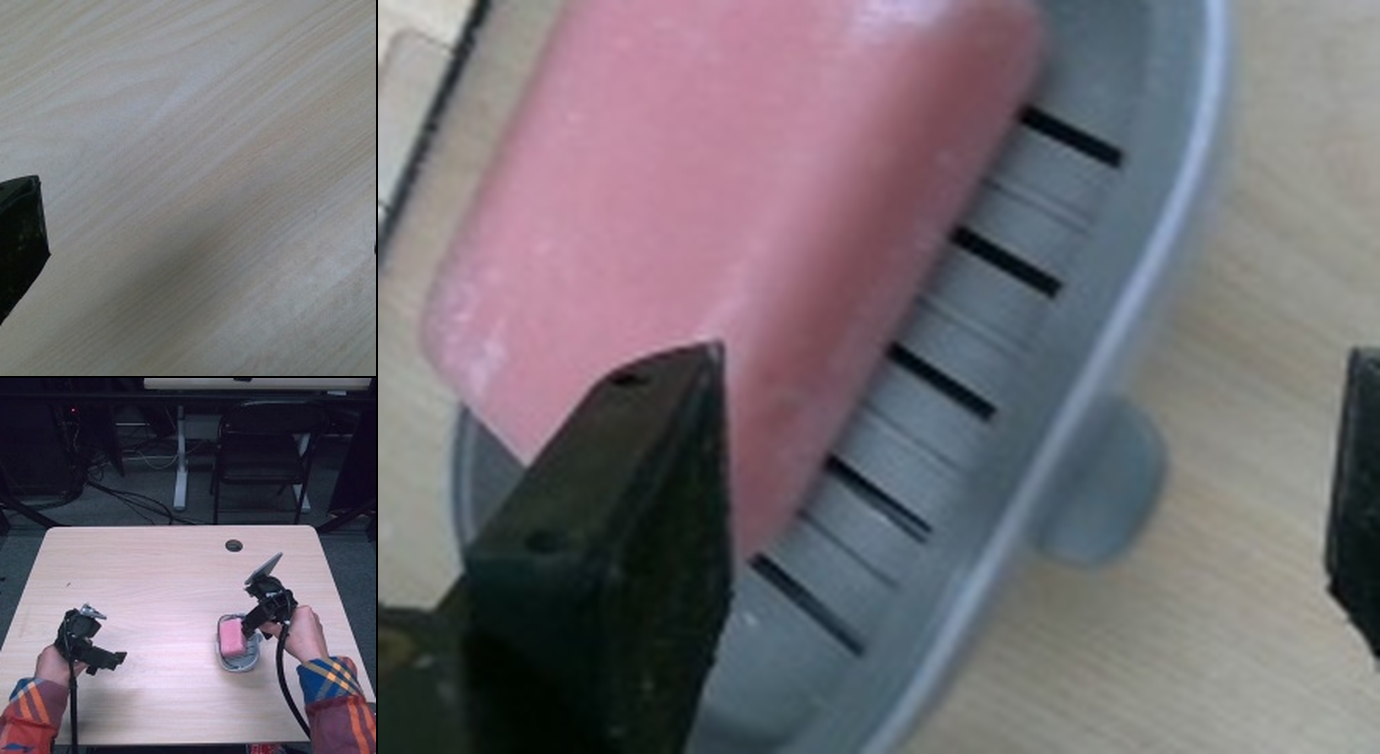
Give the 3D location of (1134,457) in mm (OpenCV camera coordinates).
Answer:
(40, 13, 182)

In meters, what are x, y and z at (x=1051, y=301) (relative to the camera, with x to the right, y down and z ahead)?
(0.023, -0.010, 0.153)

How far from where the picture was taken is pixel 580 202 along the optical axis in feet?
0.52

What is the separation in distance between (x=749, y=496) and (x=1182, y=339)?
7.4cm

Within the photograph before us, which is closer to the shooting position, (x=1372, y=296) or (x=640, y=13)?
(x=640, y=13)

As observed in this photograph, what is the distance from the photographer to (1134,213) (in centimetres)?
14.5

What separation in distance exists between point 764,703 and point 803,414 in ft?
0.14

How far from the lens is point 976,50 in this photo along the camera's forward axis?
0.468 feet

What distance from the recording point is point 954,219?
0.16 metres

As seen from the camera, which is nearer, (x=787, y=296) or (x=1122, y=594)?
(x=787, y=296)

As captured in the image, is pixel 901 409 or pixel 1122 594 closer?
pixel 901 409

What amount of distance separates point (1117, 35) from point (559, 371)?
8.8 cm

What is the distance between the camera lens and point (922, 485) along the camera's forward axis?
0.519 feet

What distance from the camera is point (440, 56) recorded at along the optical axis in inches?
7.61

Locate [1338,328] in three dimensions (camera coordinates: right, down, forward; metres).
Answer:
(0.071, -0.007, 0.177)

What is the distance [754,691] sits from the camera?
0.536ft

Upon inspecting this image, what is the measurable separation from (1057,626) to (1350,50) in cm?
9.9

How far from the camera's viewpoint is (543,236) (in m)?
0.16

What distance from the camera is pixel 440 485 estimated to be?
7.86 inches

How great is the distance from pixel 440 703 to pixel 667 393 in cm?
3.2

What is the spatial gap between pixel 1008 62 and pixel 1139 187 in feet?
0.07
